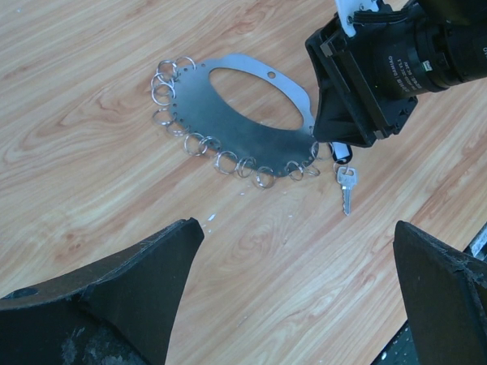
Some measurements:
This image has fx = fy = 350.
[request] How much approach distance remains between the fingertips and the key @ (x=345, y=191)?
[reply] 0.154 m.
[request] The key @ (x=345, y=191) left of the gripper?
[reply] No.
